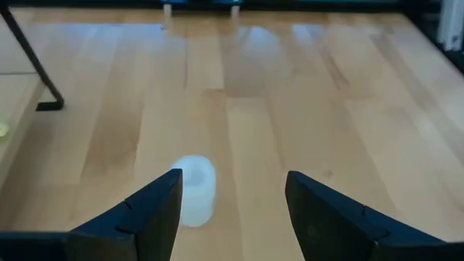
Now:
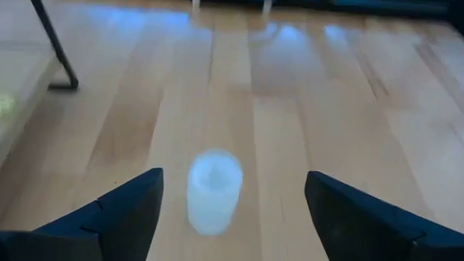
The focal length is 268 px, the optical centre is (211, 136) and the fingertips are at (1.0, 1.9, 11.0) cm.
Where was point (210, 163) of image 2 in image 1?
[188, 167]
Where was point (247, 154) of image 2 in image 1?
[223, 153]
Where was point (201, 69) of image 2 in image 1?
[177, 77]
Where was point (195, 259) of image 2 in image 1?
[184, 251]
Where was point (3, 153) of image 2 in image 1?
[3, 174]
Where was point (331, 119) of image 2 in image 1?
[298, 114]
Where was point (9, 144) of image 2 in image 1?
[7, 165]
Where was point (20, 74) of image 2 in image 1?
[9, 101]
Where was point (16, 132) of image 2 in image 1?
[12, 154]
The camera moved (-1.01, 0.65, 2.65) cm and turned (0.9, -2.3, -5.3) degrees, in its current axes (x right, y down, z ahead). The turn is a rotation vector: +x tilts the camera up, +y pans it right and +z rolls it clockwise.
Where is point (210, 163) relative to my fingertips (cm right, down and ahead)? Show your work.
Match in image 1: (188, 167)
Lens distortion: small
Corrected for the turn = (188, 167) rotated by (-0.9, 2.3, 5.3) degrees = (196, 169)
Disparity in x = 196 - 210 = -14 px
Pixels from centre = 196 - 211 = -15 px
Depth = (focal length × move right - pixels from centre × move ahead) / disparity = (268 × (-1.01) - (-15) × 2.65) / (-14) = (-270.68 - (-39.75)) / (-14) = -230.93 / (-14) = 16.5 cm
Right of the camera = (x - centre x) × depth / focal length = (210 - 211) × 16.5 / 268 = -0.1 cm
Down from the camera = (y - centre y) × depth / focal length = (163 - 136) × 16.5 / 268 = 1.7 cm
Offset = (right, down, depth) - fingertips = (-0.1, 1.7, 16.5) - (1.0, 1.9, 11.0) = (-1.1, -0.2, 5.5) cm
Would the fingertips close on that exact spot? no
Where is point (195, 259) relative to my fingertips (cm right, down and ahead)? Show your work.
Match in image 1: (184, 251)
Lens distortion: small
Corrected for the turn = (184, 251) rotated by (-0.9, 2.3, 5.3) degrees = (184, 253)
Disparity in x = 184 - 195 = -11 px
Pixels from centre = 184 - 211 = -27 px
Depth = (focal length × move right - pixels from centre × move ahead) / disparity = (268 × (-1.01) - (-27) × 2.65) / (-11) = (-270.68 - (-71.55)) / (-11) = -199.13 / (-11) = 18.1 cm
Right of the camera = (x - centre x) × depth / focal length = (195 - 211) × 18.1 / 268 = -1.1 cm
Down from the camera = (y - centre y) × depth / focal length = (259 - 136) × 18.1 / 268 = 8.3 cm
Offset = (right, down, depth) - fingertips = (-1.1, 8.3, 18.1) - (1.0, 1.9, 11.0) = (-2.1, 6.4, 7.1) cm
Would the fingertips close on that exact spot? no
